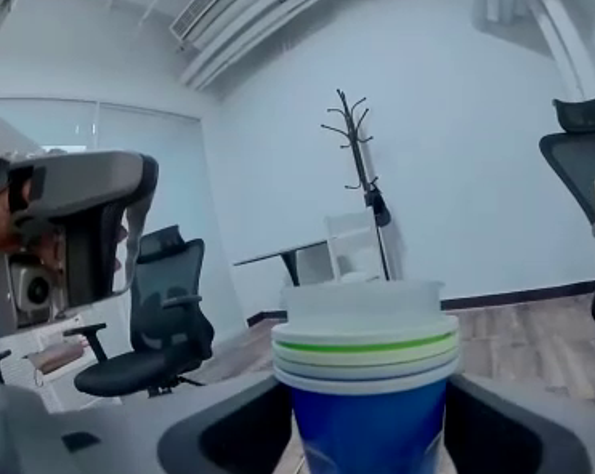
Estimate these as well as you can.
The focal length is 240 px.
How far off is pixel (432, 258) from whoever took this picture (m)? No need to be exact.
1.5 m or so.
How far off is pixel (530, 98) from whoever took this picture (m)? No need to be exact.
1.0 m or so.
How far off is the coat stand @ (356, 148) from whoever took this picture (m)? No need to be exact.
1.6 m or so.
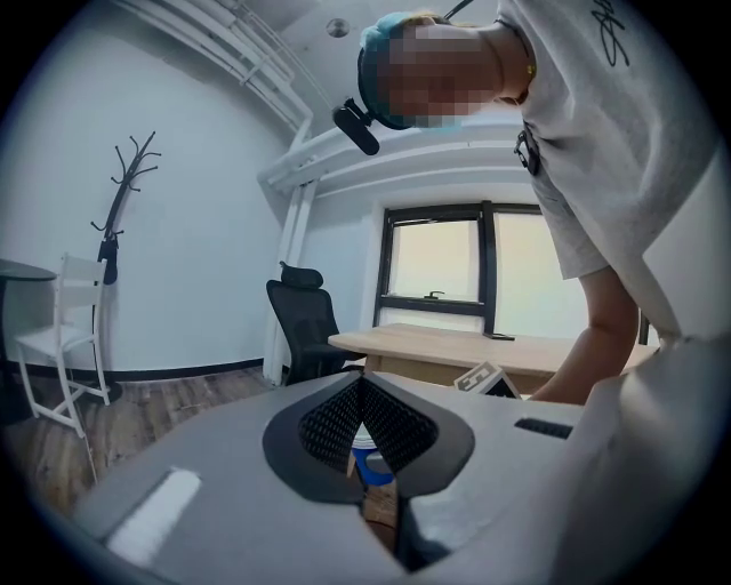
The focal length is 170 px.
How far off is pixel (329, 334) from whoever took this picture (m)? No need to be exact.
1.1 m or so.
How far off is pixel (439, 352) from whoever took this picture (m)? No need to be exact.
0.4 m or so.
How far off is pixel (222, 385) from whoever took this picture (m)? No need to be exact.
1.1 m or so.
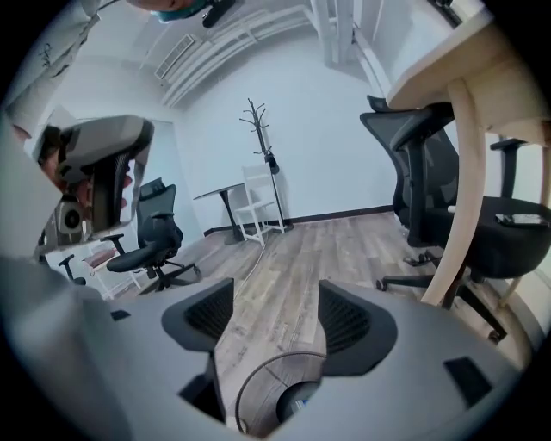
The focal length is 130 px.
How far off is pixel (216, 169) from whoever took this picture (m)? No need to be exact.
2.0 m or so.
How far off is the coat rack @ (263, 156) from whoever took this picture (m)? No need to be exact.
1.6 m or so.
How far off is the white chair @ (253, 206) from whoever took this picture (m)? No need to be exact.
1.4 m or so.
